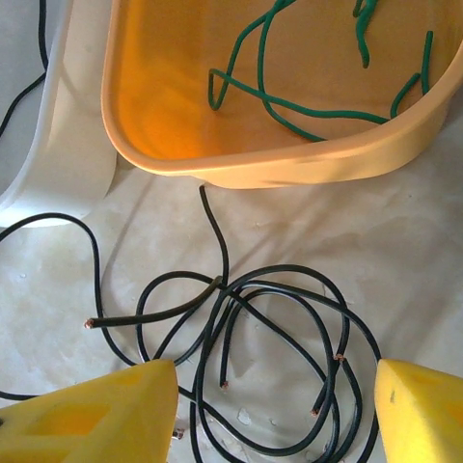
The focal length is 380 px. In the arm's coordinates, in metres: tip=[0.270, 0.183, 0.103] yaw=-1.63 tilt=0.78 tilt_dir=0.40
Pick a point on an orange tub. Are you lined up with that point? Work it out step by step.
Orange tub: at (284, 169)
Spot straight below the gripper: (355, 353)
Error right in the picture: about -0.012 m
Error up in the picture: about 0.072 m
Picture right, in the arm's axes = (cos(yaw), sin(yaw)) = (cos(-1.63), sin(-1.63)) = (-0.059, -0.998)
Picture up, in the arm's axes = (-sin(yaw), cos(yaw)) = (0.998, -0.059)
Move = error right * picture right + error up * picture up = -0.012 * (-0.059, -0.998) + 0.072 * (0.998, -0.059) = (0.073, 0.008) m
New position = tip + move = (0.270, 0.183) + (0.073, 0.008) = (0.343, 0.191) m
Distance to move = sqrt(0.073^2 + 0.008^2) = 0.073 m
Lined up (within 0.02 m)? 0.073 >= 0.02, so no
